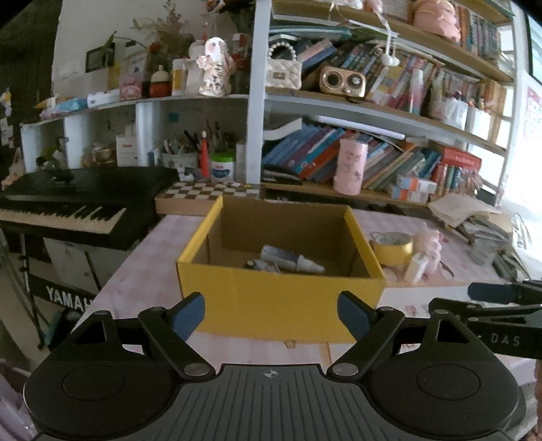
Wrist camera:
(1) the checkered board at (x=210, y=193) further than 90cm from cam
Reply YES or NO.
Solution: NO
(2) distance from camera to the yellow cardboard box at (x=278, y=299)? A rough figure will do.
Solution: 28cm
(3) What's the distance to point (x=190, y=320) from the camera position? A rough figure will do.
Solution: 11cm
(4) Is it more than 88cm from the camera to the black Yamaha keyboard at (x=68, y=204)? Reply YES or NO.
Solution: NO
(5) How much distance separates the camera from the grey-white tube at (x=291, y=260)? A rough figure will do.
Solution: 44cm
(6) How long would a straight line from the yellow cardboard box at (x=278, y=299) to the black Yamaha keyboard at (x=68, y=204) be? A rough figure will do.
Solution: 74cm
